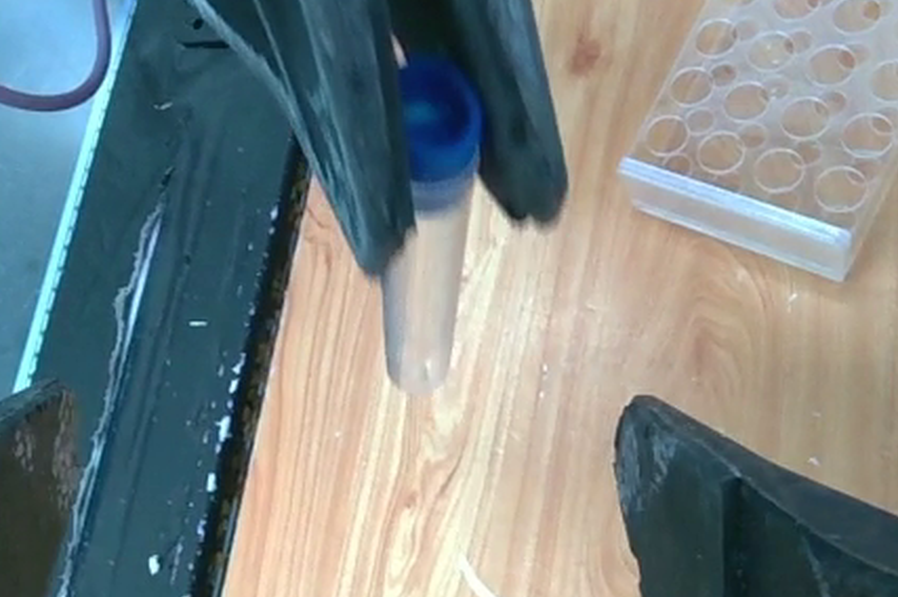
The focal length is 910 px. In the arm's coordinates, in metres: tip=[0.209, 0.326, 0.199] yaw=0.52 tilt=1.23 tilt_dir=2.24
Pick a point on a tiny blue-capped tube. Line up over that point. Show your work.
Tiny blue-capped tube: pixel (442, 104)
Going straight down, the gripper lands at: (573, 510)
Gap right in the picture ~ 0.036 m (measured in the arm's xy plane; from this camera angle, the point appears left of the landing spot)
Gap up in the picture ~ 0.020 m
Picture right, in the arm's axes = (cos(yaw), sin(yaw)) = (cos(0.52), sin(0.52)) = (0.868, 0.497)
Picture up, in the arm's axes = (-sin(yaw), cos(yaw)) = (-0.497, 0.868)
Move = gap right * picture right + gap up * picture up = 0.036 * (0.868, 0.497) + 0.020 * (-0.497, 0.868) = (0.021, 0.035) m
Goal = tip + move = (0.209, 0.326) + (0.021, 0.035) = (0.230, 0.361) m
Length of the move = sqrt(0.021**2 + 0.035**2) = 0.041 m
Lined up to begin with (within 0.02 m)? 0.041 >= 0.02, so no
